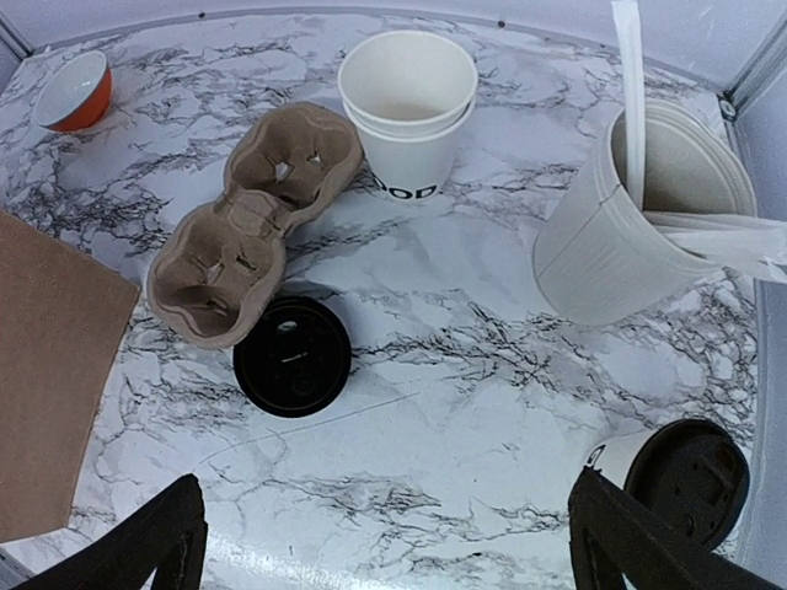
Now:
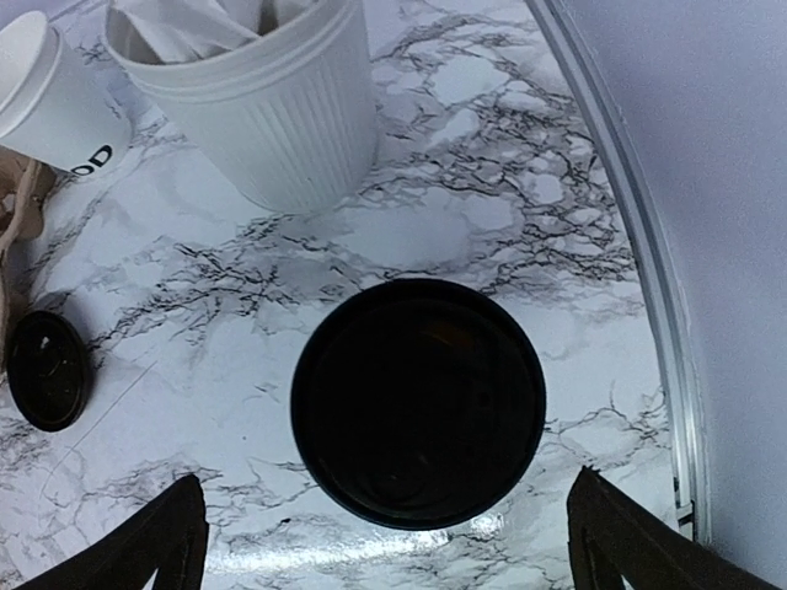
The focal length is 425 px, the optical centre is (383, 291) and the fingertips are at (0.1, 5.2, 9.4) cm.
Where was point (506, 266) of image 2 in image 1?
[688, 413]
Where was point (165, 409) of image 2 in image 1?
[410, 436]
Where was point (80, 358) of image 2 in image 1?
[347, 363]
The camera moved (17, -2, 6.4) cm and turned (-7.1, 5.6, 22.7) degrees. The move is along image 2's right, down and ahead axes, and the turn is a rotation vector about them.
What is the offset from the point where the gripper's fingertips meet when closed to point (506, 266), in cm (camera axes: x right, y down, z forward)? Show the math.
Same point in image 1: (688, 413)
Lens distortion: too large to triangulate
Depth by eye ≈ 25.5 cm
Right of the camera ≈ 7.6 cm
Down from the camera ≈ -1.6 cm
From the fingertips = (right, down, depth) - fingertips = (7.6, -1.6, 25.5) - (0.1, 5.2, 9.4) = (7.5, -6.8, 16.1) cm
Between the fingers? no
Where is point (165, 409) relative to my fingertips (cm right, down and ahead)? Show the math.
Same point in image 1: (410, 436)
Lens distortion: too large to triangulate
Depth by eye ≈ 25.2 cm
Right of the camera ≈ -14.6 cm
Down from the camera ≈ 7.9 cm
From the fingertips = (right, down, depth) - fingertips = (-14.6, 7.9, 25.2) - (0.1, 5.2, 9.4) = (-14.7, 2.7, 15.8) cm
Between the fingers? no
